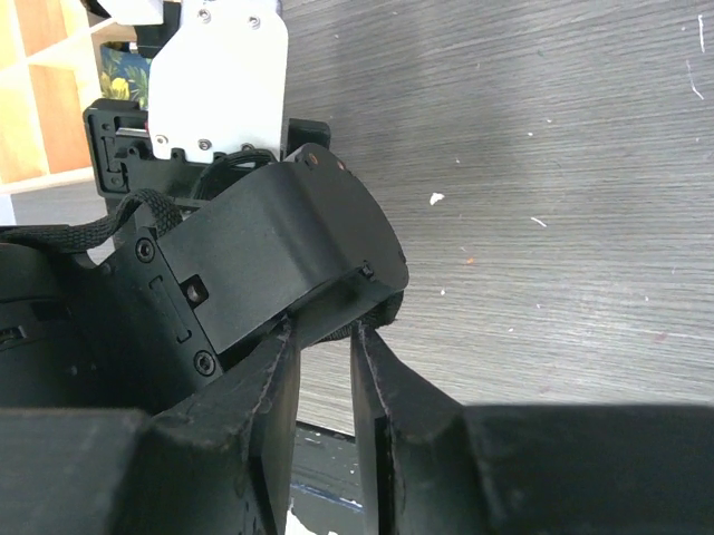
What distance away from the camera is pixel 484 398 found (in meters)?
0.328

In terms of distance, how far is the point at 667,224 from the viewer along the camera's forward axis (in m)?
0.258

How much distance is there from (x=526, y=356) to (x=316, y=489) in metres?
0.231

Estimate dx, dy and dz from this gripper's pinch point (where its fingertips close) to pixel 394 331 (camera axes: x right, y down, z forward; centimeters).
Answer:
(3.7, 2.7, 20.5)

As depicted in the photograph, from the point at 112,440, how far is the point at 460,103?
0.300 m

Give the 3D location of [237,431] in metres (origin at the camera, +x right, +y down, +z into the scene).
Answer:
(-0.015, 0.021, 0.061)

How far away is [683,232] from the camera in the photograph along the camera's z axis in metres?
0.255

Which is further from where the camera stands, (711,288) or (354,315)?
(711,288)

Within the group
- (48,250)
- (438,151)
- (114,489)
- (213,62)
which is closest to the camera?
(114,489)

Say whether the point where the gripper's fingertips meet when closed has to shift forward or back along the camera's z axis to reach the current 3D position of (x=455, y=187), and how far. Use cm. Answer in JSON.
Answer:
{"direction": "forward", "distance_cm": 16.1}

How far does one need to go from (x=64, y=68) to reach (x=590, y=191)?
487 millimetres

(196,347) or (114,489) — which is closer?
(114,489)

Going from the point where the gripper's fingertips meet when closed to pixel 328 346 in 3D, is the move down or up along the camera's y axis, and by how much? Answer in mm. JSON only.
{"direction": "down", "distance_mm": 43}

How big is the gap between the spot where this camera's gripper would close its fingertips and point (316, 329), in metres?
0.004

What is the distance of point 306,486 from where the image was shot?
1.407 ft

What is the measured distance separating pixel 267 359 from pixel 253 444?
0.138 feet

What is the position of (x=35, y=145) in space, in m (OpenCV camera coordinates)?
(-0.375, -0.142, 0.540)

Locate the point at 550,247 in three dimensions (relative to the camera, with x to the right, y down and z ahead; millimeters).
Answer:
(113, -11, 289)

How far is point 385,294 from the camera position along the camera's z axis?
15.0cm

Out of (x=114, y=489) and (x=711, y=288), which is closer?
(x=114, y=489)

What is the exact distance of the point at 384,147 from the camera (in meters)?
0.329

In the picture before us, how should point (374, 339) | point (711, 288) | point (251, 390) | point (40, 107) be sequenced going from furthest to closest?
point (40, 107) > point (711, 288) > point (374, 339) > point (251, 390)

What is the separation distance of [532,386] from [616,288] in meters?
0.080

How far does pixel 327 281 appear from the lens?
0.130 metres

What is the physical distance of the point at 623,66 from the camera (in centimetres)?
25.4

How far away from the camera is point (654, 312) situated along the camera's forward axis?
10.58 inches

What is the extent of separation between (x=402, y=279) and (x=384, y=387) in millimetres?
68
